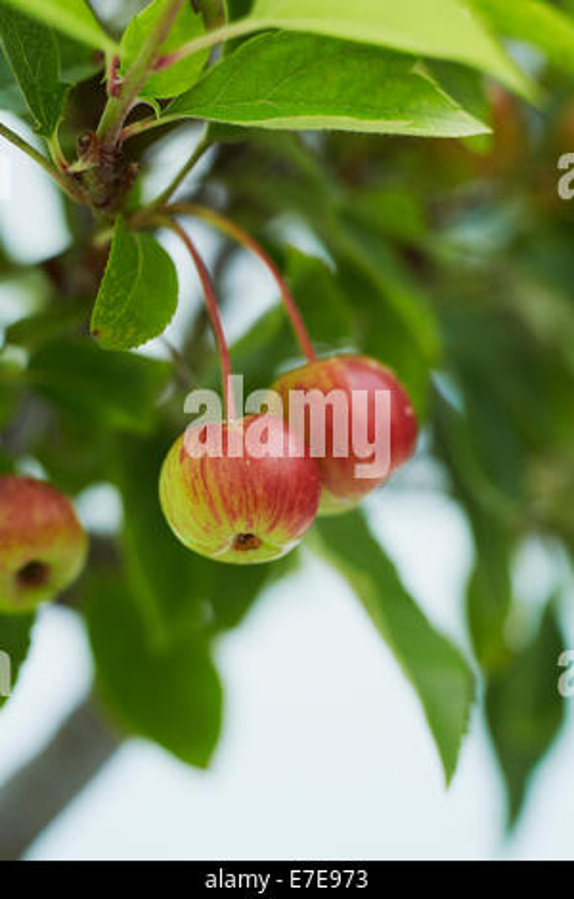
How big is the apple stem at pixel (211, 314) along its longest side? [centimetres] 4.3
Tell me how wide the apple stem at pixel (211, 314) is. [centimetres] 0.2
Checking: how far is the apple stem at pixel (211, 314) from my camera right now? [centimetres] 37.6
